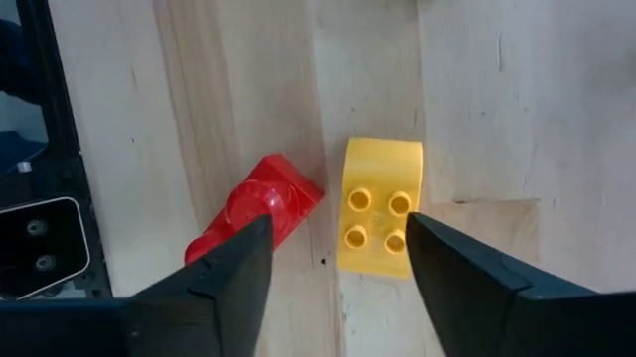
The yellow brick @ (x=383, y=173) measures 30 millimeters across.
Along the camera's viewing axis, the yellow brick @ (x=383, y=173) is 134 millimeters out.
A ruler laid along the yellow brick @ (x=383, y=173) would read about 59 millimeters.
